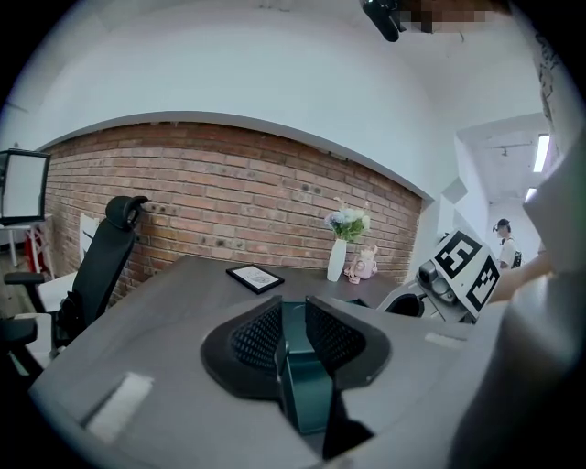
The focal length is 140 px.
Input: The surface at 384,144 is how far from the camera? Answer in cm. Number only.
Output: 65.2
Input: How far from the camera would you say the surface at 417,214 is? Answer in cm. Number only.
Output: 100.1
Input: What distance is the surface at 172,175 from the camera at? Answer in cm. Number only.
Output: 52.7
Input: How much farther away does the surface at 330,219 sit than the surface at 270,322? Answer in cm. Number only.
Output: 52.8
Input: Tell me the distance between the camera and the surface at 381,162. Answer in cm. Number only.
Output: 66.1
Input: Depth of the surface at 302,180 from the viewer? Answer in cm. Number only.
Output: 70.3
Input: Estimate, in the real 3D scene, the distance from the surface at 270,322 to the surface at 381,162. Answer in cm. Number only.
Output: 88.9
